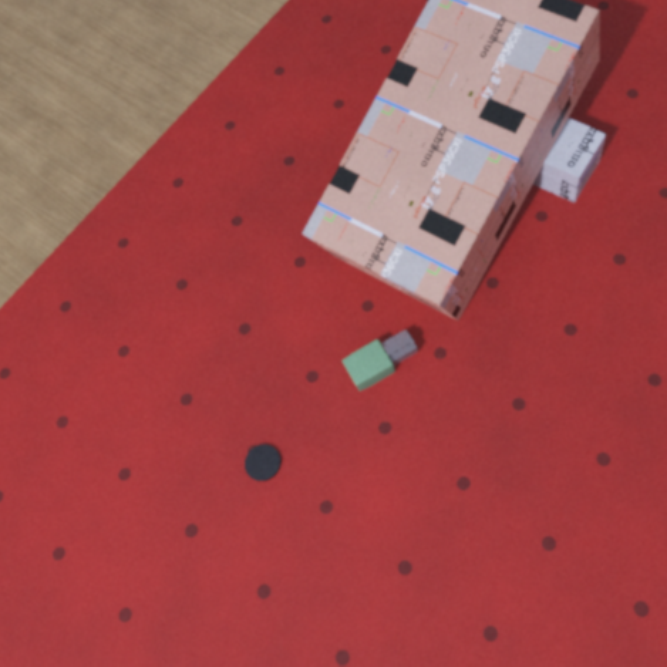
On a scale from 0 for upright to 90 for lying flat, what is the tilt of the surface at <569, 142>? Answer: 90°
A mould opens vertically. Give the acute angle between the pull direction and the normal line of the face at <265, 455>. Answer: 0°
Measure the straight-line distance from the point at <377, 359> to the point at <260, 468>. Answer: 7.9 cm
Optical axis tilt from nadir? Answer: 24°
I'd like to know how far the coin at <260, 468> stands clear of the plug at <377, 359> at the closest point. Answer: 5.0 cm
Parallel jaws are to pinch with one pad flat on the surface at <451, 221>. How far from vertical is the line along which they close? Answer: 15°
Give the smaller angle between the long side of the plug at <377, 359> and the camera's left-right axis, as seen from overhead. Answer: 28°
